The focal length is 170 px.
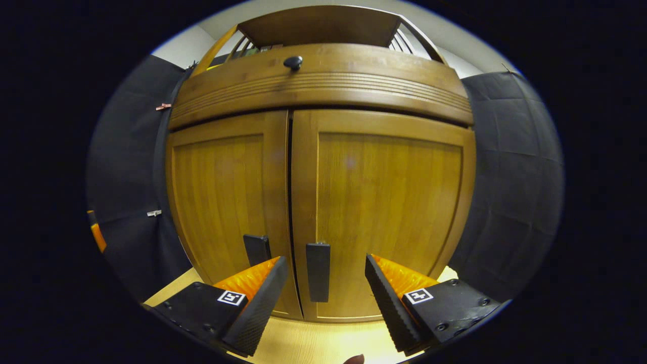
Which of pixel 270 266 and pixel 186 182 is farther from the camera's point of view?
pixel 186 182

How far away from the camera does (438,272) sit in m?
0.211

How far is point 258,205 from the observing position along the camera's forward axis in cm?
20.8

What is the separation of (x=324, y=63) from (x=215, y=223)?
33.3cm

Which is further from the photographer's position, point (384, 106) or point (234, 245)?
point (234, 245)

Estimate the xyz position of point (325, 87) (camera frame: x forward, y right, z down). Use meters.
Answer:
(0.175, 0.001, -0.146)

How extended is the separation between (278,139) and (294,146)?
0.99 inches

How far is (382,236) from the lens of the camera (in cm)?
20.3

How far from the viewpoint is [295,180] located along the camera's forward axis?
0.194 meters

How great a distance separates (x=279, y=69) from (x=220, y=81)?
4.55 inches

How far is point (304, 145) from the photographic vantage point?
18.6cm

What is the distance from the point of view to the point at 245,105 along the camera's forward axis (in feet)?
0.601

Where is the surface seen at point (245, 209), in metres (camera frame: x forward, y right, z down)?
(0.211, -0.114, 0.038)

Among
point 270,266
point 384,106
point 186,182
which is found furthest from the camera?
point 186,182

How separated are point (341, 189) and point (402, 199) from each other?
8.0 cm

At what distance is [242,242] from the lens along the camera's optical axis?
22.4 cm

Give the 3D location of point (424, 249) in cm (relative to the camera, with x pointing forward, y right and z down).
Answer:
(20.3, 15.9, 11.4)

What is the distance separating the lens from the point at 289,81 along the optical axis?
0.176 meters

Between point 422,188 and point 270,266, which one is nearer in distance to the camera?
point 270,266

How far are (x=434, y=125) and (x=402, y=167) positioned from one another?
0.085 m

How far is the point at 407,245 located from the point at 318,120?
0.232 metres

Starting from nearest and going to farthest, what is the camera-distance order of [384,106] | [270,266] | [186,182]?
[270,266] < [384,106] < [186,182]

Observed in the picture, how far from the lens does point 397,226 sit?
19.8 centimetres
